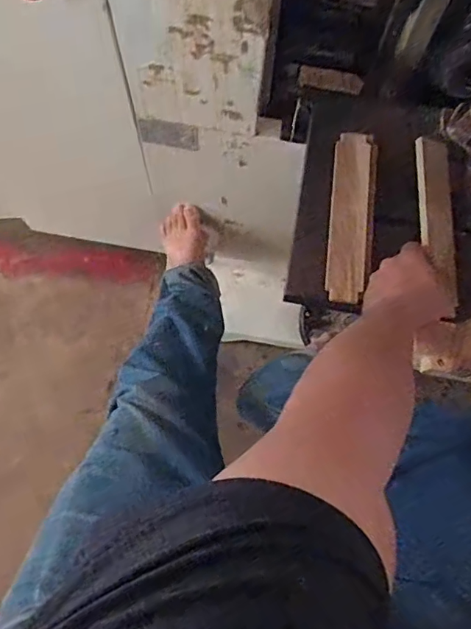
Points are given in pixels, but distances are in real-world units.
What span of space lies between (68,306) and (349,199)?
39.89 inches

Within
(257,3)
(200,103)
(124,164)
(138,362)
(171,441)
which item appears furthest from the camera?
(124,164)

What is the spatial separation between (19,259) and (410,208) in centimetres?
114.7

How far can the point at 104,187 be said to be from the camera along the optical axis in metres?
0.969

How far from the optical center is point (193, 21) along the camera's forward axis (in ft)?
1.932

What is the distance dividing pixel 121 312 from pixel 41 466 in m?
0.506

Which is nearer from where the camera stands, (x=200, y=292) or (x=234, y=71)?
(x=234, y=71)

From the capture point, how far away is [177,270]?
3.427 ft

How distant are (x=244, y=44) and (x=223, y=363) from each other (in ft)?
3.454

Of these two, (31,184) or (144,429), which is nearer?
(144,429)

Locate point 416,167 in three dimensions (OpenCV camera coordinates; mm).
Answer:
(241, -195, 644)

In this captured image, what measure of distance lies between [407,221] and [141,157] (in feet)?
1.670

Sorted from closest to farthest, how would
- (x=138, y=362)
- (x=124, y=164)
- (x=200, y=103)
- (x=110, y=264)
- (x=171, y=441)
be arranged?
(x=171, y=441)
(x=200, y=103)
(x=138, y=362)
(x=124, y=164)
(x=110, y=264)

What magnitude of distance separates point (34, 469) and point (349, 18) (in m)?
1.367

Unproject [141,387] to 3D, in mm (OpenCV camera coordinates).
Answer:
(-139, 108, 719)

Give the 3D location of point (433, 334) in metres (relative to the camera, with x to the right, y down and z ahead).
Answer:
(0.245, 0.024, 0.601)

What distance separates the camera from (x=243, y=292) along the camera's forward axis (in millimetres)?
1384

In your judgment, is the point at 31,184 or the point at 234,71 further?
the point at 31,184

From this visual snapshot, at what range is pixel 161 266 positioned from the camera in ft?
4.393

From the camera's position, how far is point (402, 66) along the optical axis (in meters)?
0.752

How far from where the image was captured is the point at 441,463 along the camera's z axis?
27.51 inches

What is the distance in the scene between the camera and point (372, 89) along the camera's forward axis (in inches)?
32.38

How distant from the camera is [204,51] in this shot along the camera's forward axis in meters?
0.630
